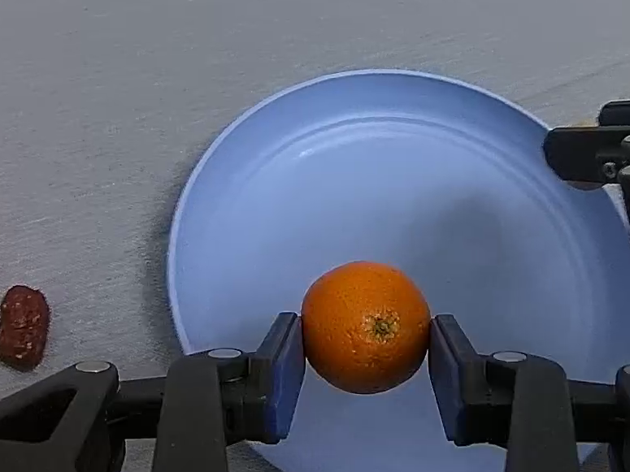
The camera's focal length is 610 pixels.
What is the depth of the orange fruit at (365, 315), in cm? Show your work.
Actual span: about 3.4 cm
Edges: (365, 261), (365, 393)
Span in pixels = 393 - 261 = 132 px
Depth = focal length * actual span / span in pixels = 610 * 3.4 / 132 = 15.7 cm
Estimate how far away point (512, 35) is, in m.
0.363
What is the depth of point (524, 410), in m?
0.084
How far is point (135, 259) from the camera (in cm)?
23.6
